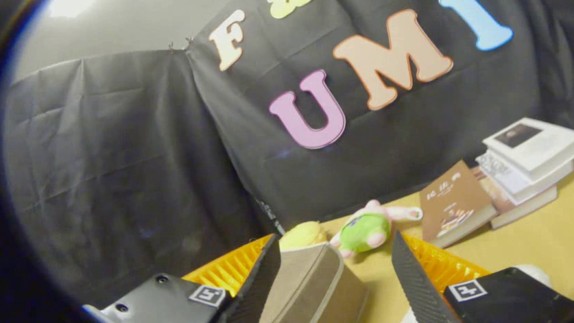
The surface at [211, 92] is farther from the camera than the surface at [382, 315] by 87.1 cm.
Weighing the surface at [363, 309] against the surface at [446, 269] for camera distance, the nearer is the surface at [446, 269].
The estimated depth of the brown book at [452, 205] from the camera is 39.5 cm.
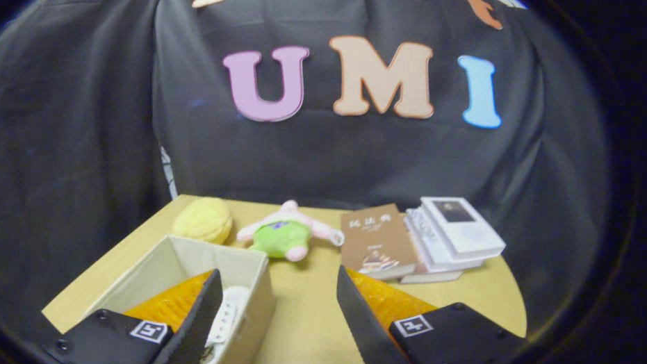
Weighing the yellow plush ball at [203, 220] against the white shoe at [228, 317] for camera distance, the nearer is the white shoe.
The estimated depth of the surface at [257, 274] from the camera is 27.9 cm.
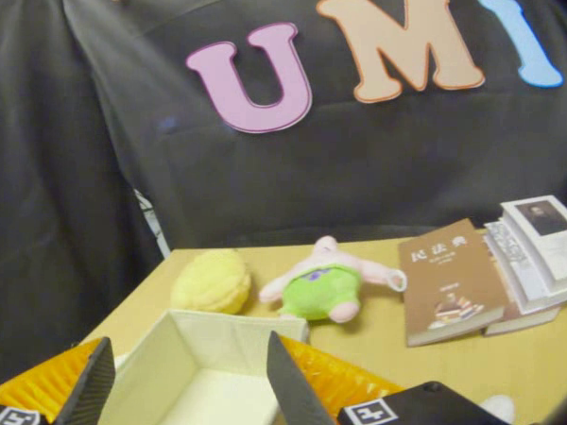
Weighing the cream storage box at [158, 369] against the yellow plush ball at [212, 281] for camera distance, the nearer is the cream storage box.
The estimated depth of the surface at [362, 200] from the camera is 82.5 cm.
